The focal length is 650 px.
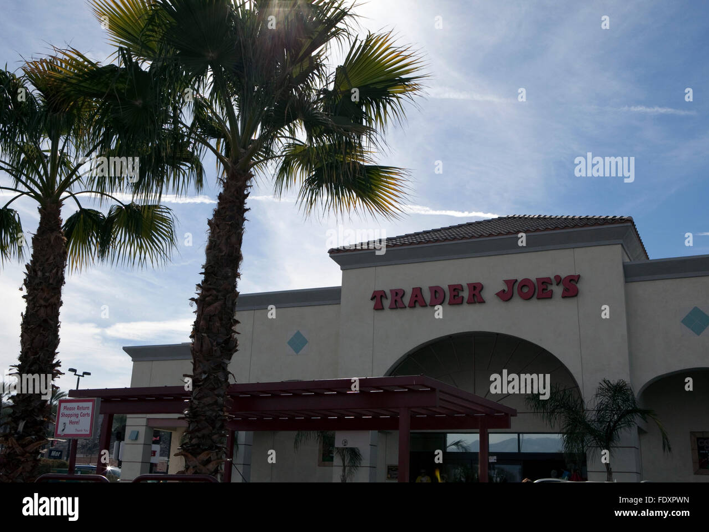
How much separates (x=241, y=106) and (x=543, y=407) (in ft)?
37.4

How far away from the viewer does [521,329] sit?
711 inches

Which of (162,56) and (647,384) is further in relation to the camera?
(647,384)

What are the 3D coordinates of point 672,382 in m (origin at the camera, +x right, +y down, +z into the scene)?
(9.19, 3.37, 18.70)

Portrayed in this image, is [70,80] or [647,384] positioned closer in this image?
[70,80]

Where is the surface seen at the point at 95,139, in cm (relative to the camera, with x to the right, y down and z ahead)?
(-429, -209, 1072)

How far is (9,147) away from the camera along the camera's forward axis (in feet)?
37.2

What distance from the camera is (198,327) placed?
9.40 m

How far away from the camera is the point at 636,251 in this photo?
1928 cm

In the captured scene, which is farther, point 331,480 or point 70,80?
point 331,480

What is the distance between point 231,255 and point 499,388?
510 inches

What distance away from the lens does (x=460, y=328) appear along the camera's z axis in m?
18.9

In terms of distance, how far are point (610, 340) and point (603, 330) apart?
338mm

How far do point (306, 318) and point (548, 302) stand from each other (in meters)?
8.12

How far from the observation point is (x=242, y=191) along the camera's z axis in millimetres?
10152

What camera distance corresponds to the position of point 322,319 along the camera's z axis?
21580mm

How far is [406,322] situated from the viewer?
19.7m

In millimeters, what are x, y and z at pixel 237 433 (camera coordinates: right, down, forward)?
(-4023, 5731, 22180)

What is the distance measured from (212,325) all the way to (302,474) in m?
14.8

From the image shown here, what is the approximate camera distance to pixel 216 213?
9.97m

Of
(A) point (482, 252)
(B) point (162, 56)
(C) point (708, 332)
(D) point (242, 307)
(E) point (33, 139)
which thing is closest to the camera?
(B) point (162, 56)

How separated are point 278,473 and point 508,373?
900 centimetres

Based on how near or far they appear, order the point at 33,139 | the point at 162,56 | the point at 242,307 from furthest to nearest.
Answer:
the point at 242,307 → the point at 33,139 → the point at 162,56
